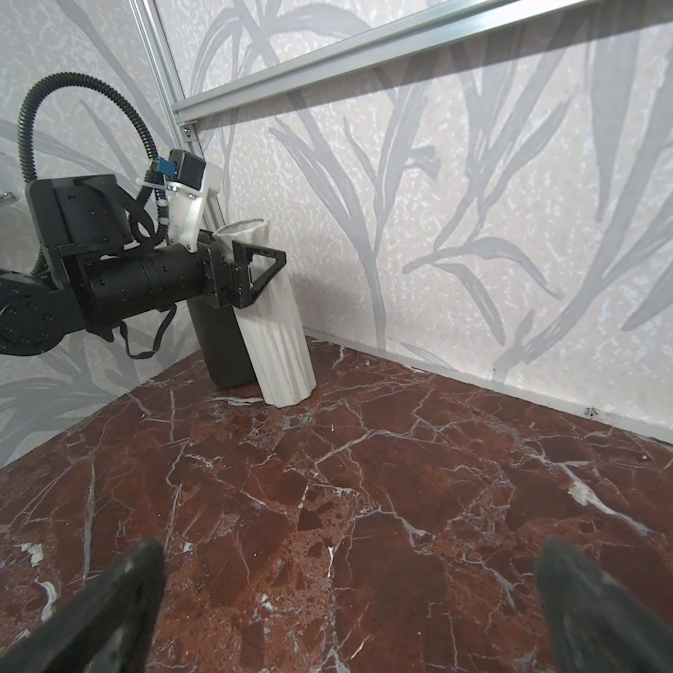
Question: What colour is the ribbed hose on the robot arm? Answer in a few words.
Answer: It is black.

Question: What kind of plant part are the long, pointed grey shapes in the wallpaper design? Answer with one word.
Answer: Leaves

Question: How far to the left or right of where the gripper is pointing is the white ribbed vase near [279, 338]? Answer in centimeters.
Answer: 8.5 centimeters left

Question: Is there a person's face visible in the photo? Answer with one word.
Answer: No

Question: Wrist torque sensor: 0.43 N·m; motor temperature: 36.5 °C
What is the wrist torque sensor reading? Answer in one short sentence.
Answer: The wrist torque sensor reads 0.43 N·m.

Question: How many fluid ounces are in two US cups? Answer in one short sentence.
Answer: There are 16 US fluid ounces in two US cups.

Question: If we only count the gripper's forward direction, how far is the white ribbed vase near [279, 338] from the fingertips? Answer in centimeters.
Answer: 39.4 centimeters

